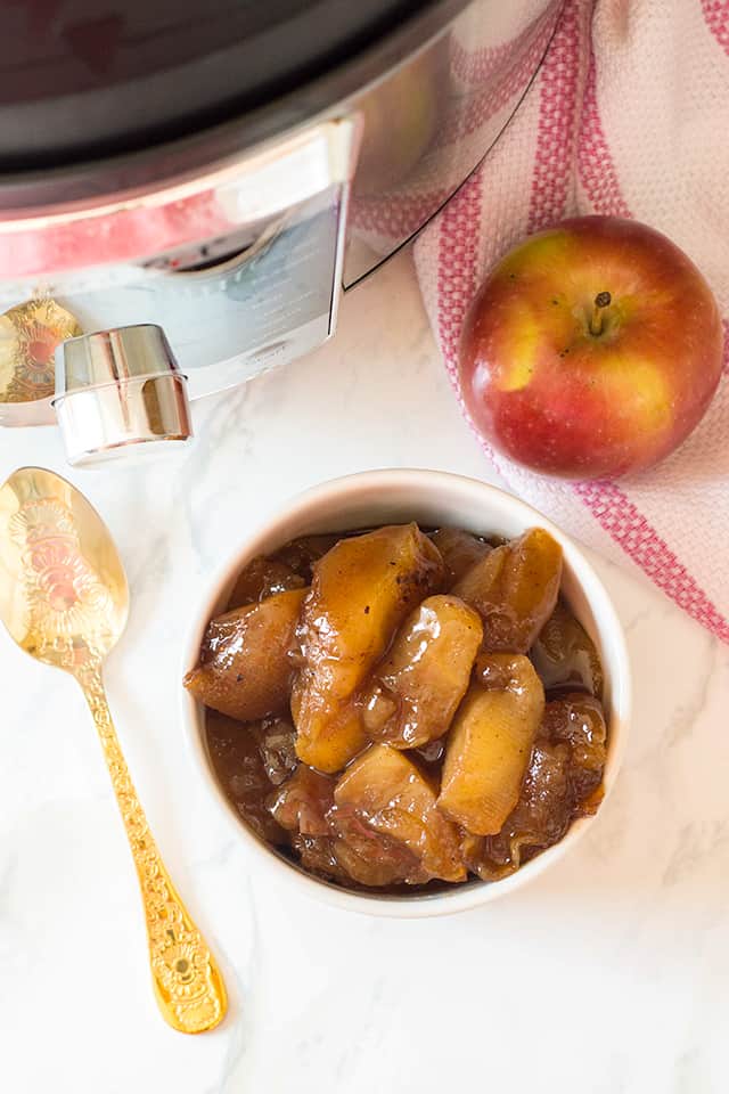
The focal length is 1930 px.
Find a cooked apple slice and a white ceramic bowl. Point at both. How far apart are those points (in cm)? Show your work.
Cooked apple slice: at (353, 634), depth ≈ 47.2 cm
White ceramic bowl: at (427, 512), depth ≈ 51.4 cm
Difference across the image ≈ 3.6 cm
Depth difference = 51.4 - 47.2 = 4.2 cm
Distance = √(difference across the image² + depth difference²) = √(3.6² + 4.2²) = 5.5 cm
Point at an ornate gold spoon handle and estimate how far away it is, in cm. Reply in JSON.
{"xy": [161, 897], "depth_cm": 54.1}
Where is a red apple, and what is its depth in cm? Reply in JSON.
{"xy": [590, 349], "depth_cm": 51.9}
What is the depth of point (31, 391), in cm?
49.2
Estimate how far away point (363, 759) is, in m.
0.48
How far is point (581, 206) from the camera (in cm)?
54.7
